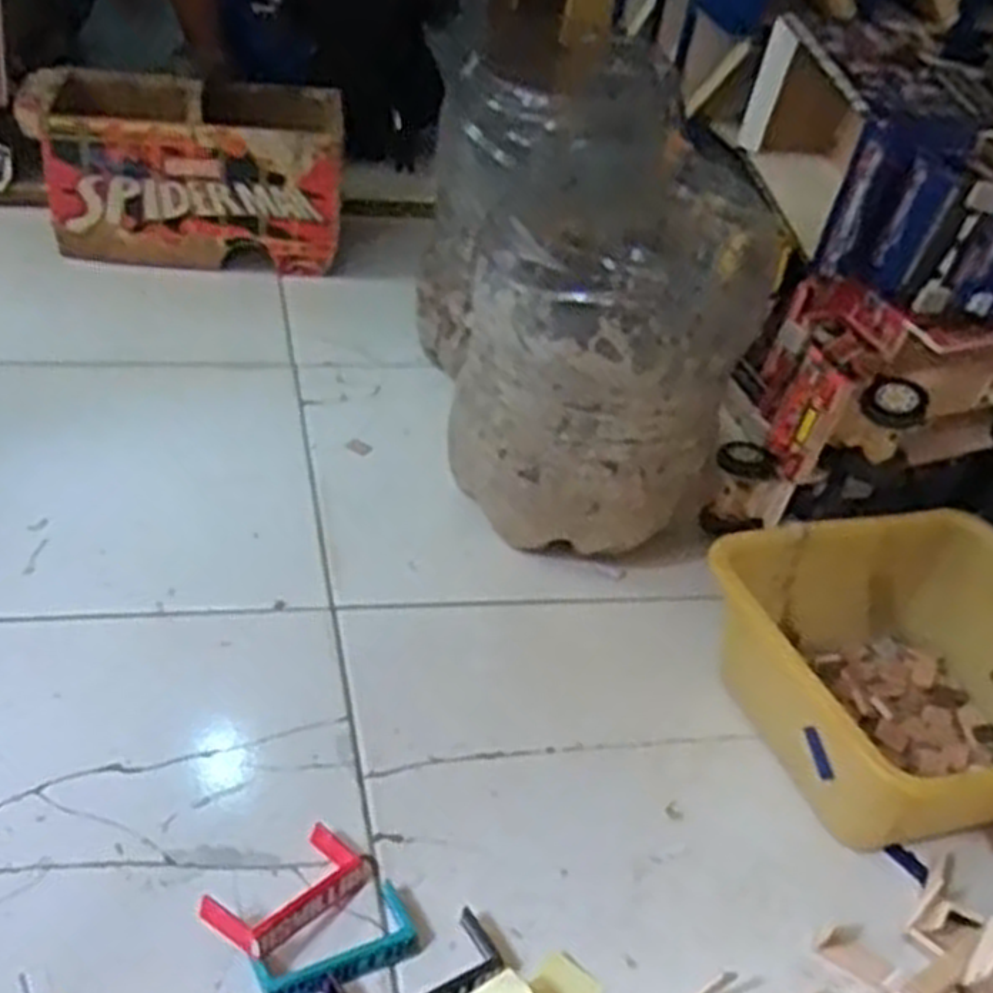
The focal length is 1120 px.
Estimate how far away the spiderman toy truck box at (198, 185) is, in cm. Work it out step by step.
Opposite edges: (17, 123), (343, 148)
Physical span ≈ 39.6 cm
Span in pixels = √((343 − 17)² + (148 − 123)²) = 327 px
Distance = focal length × physical span / span in pixels = 1120 × 39.6 / 327 = 135.6 cm
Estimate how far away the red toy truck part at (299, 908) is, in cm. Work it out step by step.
Opposite edges: (220, 938), (352, 846)
Physical span ≈ 10.7 cm
Span in pixels = √((352 − 220)² + (938 − 846)²) = 161 px
Distance = focal length × physical span / span in pixels = 1120 × 10.7 / 161 = 74.4 cm
